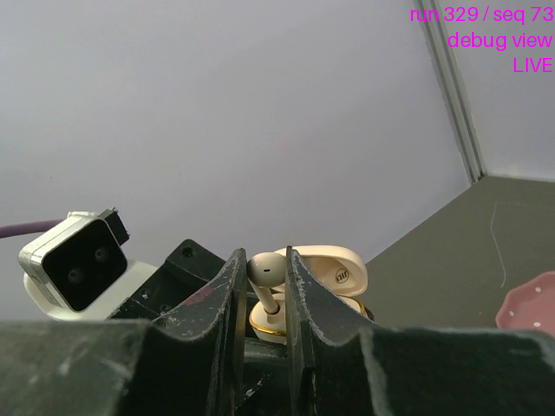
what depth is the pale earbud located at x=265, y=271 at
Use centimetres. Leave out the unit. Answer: 14.6
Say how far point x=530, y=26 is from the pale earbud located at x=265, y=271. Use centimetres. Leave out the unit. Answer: 67.3
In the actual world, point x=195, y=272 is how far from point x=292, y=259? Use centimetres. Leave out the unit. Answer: 9.2
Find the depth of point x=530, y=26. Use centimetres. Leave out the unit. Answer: 55.3
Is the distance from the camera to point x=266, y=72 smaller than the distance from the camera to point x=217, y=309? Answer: no
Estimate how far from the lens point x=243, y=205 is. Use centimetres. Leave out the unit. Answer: 62.0
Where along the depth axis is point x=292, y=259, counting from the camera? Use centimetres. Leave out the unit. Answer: 12.8
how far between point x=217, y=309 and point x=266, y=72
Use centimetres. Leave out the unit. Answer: 57.5
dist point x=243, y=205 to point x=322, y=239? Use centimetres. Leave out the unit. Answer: 18.0
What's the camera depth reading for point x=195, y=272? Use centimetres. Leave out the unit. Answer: 20.0
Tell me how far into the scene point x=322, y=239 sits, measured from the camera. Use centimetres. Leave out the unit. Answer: 68.8
